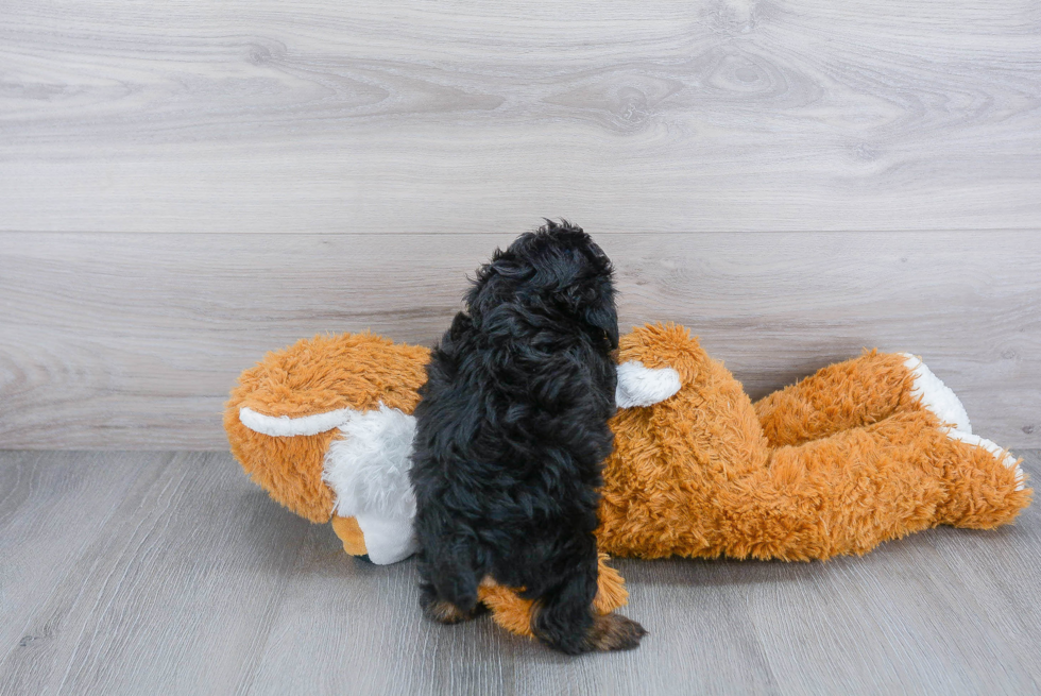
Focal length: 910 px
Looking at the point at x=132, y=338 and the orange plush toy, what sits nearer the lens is the orange plush toy.
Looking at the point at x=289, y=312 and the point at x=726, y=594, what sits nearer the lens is the point at x=726, y=594.
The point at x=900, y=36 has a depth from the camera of 67.4 cm.
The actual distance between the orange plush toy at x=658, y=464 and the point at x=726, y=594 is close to 9.6 cm.
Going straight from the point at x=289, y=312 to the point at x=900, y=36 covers 51.3 cm.
